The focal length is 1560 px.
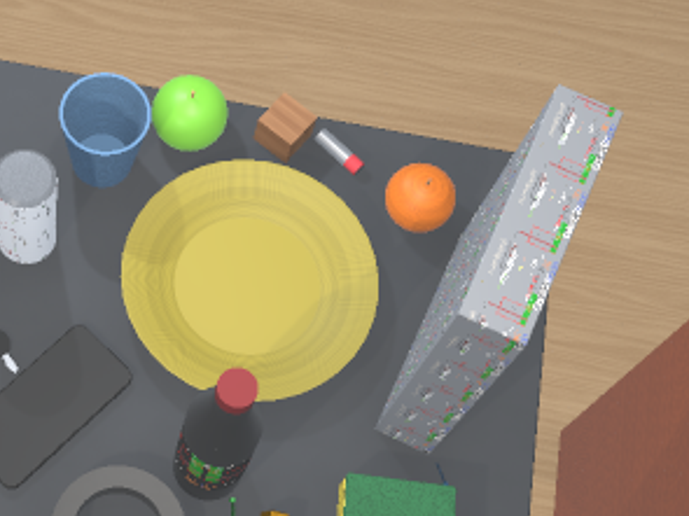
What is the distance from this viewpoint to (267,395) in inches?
52.73

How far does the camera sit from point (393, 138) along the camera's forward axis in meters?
1.477

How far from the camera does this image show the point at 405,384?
1269 mm

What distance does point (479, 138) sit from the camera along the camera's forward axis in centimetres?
242.9

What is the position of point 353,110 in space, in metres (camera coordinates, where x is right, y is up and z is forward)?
(0.013, 0.224, 2.411)

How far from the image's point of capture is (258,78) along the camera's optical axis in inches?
94.64

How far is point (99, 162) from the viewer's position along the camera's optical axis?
1.337 meters

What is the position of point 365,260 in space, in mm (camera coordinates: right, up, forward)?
(18, -2, 1403)

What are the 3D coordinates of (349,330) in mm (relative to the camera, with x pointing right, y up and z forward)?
(4, -63, 1380)

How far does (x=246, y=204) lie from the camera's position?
4.654 feet

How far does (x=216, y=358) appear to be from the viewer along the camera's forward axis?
53.53 inches

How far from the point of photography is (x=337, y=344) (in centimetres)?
137.5
